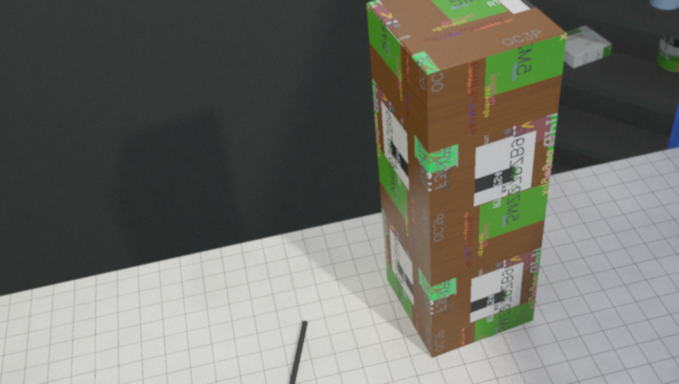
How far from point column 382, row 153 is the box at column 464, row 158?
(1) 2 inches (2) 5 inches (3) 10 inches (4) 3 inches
4
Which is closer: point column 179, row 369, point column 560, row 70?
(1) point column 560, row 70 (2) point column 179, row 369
1
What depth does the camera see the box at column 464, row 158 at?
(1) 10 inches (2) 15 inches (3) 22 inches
2
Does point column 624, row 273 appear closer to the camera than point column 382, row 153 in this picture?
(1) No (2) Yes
1
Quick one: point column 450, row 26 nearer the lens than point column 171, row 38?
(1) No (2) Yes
2
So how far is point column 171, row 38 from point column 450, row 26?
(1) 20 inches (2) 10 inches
1
